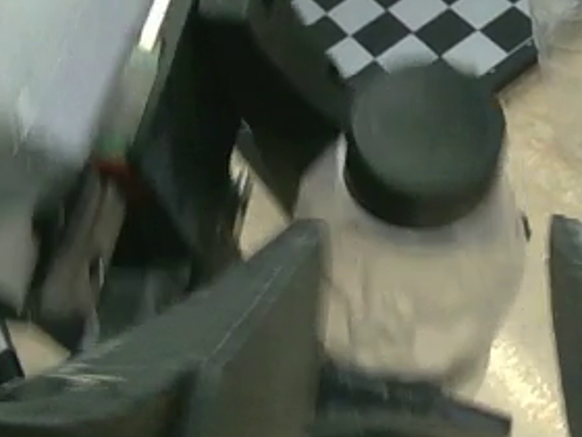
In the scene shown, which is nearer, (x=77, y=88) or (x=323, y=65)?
(x=77, y=88)

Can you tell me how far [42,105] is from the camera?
4.54 inches

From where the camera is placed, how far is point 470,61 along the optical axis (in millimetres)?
576

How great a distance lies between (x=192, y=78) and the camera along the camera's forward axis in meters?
0.19

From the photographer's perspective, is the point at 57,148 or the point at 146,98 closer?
the point at 57,148

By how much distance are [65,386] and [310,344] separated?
0.07 meters

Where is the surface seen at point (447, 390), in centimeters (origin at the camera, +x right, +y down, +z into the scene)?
(3.9, 4.3, 20.6)

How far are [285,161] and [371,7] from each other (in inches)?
17.45

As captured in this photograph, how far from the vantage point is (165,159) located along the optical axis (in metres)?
0.18

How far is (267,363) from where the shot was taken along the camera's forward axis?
10.6 centimetres

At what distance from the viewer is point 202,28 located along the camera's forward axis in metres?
0.19

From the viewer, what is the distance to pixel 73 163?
0.388ft

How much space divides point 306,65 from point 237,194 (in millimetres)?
45

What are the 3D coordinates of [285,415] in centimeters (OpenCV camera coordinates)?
(0.0, 2.8, 12.1)

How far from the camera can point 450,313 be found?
174mm

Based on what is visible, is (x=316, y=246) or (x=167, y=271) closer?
(x=316, y=246)

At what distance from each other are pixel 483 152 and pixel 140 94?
74 mm

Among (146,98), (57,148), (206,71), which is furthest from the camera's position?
(206,71)

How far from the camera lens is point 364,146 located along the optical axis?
0.15m

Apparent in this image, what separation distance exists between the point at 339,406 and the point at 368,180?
68mm

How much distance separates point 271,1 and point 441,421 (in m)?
0.11

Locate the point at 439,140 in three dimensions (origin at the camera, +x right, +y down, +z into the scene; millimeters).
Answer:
(26, -14, 143)

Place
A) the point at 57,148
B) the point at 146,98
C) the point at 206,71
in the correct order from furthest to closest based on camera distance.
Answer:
the point at 206,71
the point at 146,98
the point at 57,148
